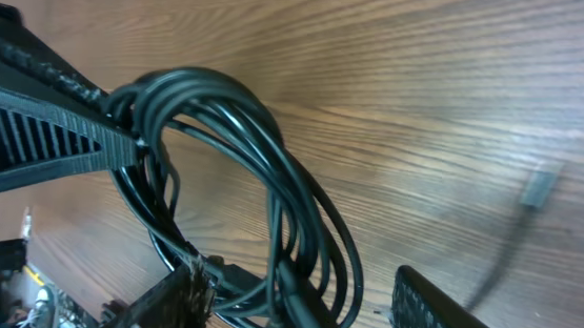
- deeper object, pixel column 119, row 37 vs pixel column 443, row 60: pixel column 119, row 37
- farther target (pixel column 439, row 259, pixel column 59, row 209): pixel column 59, row 209
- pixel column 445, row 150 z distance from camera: 11.5in
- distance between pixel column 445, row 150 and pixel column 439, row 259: 3.7in
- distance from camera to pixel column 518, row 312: 10.2in
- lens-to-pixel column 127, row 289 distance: 22.9in
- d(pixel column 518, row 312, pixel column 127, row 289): 22.2in
